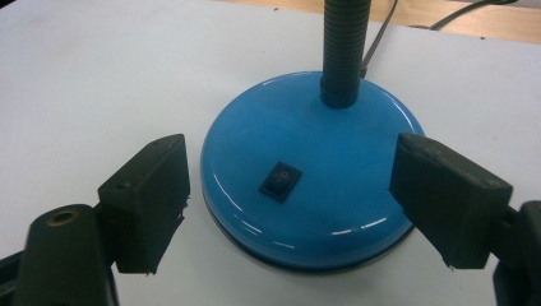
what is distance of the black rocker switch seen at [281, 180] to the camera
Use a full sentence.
Looking through the camera, the black rocker switch seen at [281, 180] is about 5.9 inches away.
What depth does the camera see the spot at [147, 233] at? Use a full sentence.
The distance from the camera to the spot at [147, 233] is 2.8 inches.
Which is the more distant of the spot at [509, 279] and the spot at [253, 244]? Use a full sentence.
For the spot at [509, 279] versus the spot at [253, 244], the deeper object is the spot at [253, 244].
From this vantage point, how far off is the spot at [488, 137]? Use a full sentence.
The range from the camera to the spot at [488, 137] is 7.1 inches.
